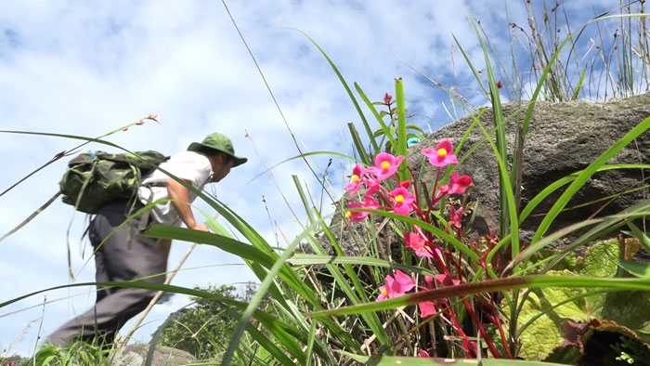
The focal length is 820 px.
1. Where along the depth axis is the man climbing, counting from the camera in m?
4.40
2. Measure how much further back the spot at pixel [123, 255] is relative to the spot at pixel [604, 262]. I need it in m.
1.92
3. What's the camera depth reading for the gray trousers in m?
4.38
